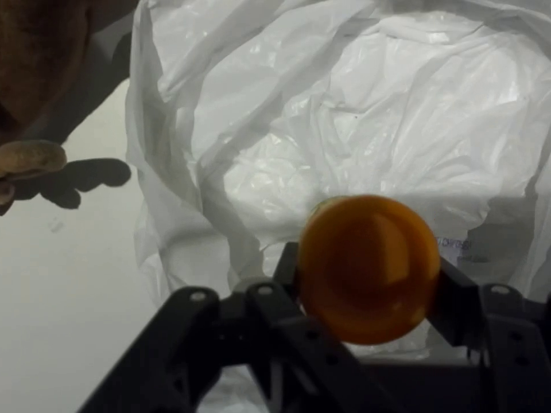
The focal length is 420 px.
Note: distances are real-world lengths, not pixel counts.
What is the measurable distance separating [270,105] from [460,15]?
0.409ft

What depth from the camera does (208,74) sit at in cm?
21.4

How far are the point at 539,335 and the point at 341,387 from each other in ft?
0.168

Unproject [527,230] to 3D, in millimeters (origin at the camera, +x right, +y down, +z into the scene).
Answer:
(157, 15, 261)

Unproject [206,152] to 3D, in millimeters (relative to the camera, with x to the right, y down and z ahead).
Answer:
(-38, -30, 234)

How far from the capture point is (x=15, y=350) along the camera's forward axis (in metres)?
0.301

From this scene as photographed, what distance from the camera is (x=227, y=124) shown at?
231 mm

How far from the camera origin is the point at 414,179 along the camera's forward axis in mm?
262

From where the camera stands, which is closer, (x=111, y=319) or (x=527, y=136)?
(x=527, y=136)

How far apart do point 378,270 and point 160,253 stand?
10.7 cm

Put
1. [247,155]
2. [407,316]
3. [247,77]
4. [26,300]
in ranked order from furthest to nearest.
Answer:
1. [26,300]
2. [247,155]
3. [247,77]
4. [407,316]

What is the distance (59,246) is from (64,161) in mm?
90

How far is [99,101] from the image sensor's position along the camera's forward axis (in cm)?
26.6

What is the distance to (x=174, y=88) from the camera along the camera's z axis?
0.211 metres

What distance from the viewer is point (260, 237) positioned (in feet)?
0.868

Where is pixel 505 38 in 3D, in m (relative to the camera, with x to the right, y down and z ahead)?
(0.135, -0.099, 0.246)

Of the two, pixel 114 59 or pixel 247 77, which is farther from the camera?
pixel 114 59

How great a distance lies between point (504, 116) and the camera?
0.835 ft

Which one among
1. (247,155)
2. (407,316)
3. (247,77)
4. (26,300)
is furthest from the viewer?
(26,300)

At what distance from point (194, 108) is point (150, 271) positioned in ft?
0.303

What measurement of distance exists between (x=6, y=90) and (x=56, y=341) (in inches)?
6.93

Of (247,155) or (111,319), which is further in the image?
(111,319)

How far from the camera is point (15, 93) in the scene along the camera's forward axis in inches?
8.56
